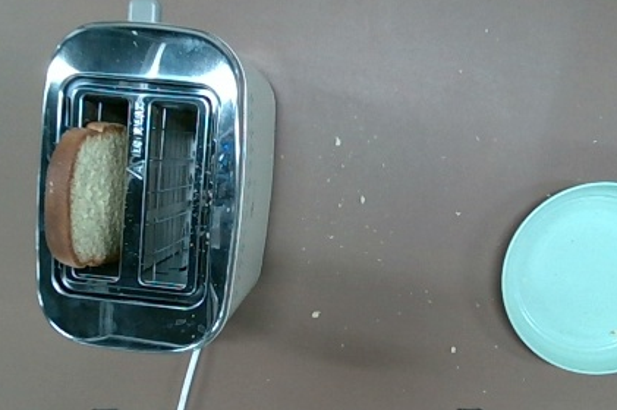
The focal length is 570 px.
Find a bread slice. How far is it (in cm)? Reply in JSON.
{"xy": [84, 186], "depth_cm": 39.7}
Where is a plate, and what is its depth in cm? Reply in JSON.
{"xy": [603, 273], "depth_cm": 58.7}
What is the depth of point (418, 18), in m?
0.578
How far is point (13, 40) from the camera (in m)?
0.599
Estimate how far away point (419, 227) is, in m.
0.599
